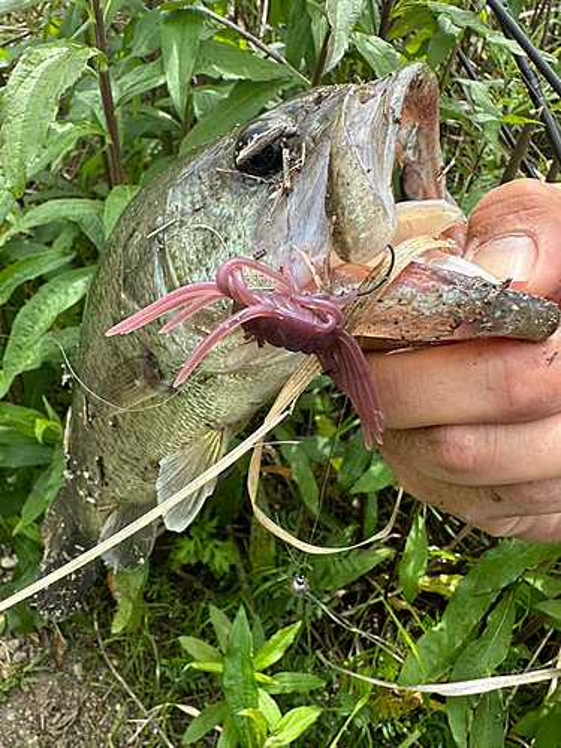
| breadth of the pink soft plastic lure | 0.037 metres |
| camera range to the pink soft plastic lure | 0.247 metres |
